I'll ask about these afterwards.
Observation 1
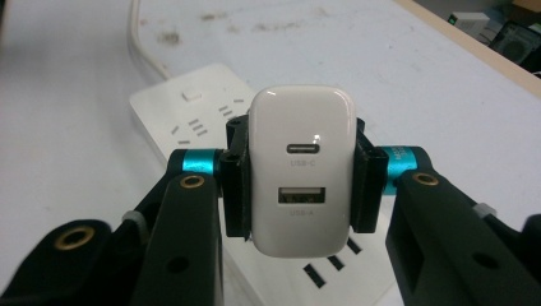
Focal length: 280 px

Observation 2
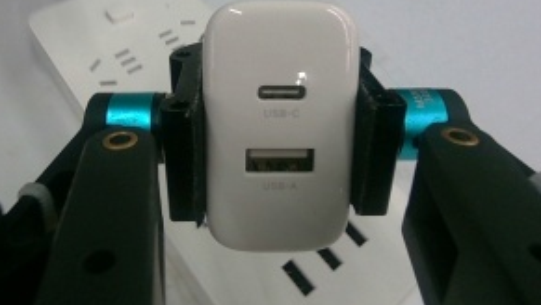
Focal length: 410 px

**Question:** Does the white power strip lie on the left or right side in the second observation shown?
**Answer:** left

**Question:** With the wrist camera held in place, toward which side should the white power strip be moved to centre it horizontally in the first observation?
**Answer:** right

